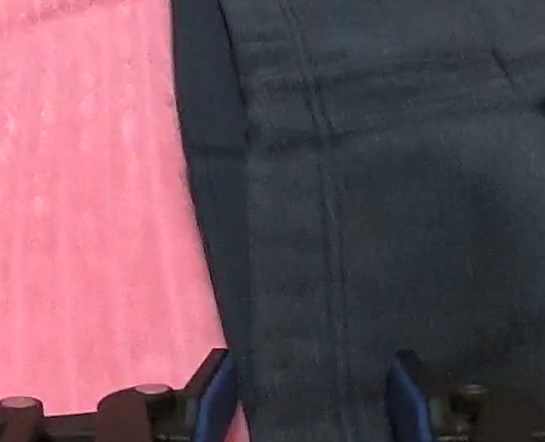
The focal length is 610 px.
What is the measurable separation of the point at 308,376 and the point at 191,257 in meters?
0.055

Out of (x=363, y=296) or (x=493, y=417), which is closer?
(x=493, y=417)

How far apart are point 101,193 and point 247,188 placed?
51 mm

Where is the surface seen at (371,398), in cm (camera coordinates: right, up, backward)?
(2.4, -4.4, -14.6)

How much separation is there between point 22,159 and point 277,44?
0.104m

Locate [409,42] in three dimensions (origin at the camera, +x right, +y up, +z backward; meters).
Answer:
(0.051, 0.068, -0.220)

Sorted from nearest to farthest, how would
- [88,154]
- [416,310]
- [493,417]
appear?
1. [493,417]
2. [416,310]
3. [88,154]

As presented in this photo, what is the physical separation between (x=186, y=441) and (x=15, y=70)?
19.9cm

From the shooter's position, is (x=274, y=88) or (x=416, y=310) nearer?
(x=416, y=310)

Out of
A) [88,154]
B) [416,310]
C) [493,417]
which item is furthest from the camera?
[88,154]

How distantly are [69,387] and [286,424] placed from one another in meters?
0.062

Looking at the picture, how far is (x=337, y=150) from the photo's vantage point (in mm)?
190

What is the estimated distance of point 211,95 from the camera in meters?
0.214

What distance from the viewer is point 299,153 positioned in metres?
0.190

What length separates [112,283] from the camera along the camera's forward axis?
0.178 metres

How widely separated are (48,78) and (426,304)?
17.3cm

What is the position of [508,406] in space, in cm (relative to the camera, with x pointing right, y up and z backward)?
(3.9, -3.1, -9.3)

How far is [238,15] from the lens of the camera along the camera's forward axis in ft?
0.767

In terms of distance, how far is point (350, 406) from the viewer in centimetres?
14.5

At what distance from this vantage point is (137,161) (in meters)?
0.206

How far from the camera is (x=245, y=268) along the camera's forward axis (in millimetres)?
172

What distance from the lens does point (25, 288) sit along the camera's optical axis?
0.178 m

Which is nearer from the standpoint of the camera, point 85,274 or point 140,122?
point 85,274
